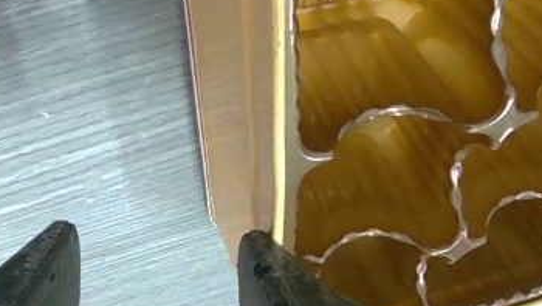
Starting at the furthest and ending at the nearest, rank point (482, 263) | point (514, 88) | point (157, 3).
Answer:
point (482, 263) → point (157, 3) → point (514, 88)

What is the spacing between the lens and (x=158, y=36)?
16.6 centimetres

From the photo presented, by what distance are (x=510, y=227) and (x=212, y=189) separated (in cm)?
8.9

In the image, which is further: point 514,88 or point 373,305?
point 373,305

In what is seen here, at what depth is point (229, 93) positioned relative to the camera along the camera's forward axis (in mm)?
144

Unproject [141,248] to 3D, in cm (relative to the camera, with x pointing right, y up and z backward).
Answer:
(-4.4, -3.2, -22.3)

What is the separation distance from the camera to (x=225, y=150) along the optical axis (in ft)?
0.549

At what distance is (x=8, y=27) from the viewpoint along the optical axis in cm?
14.9

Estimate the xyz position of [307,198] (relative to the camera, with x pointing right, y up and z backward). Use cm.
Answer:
(0.9, -1.2, -17.6)

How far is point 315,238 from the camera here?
170 mm

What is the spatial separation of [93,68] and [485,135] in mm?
92

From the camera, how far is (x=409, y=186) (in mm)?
180

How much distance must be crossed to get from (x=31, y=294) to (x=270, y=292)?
1.40 inches

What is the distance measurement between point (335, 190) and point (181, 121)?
4.7 cm

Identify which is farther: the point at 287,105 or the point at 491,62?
the point at 491,62

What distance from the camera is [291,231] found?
0.145 m

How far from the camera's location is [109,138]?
18.4 cm

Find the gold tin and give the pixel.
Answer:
[231, 11]
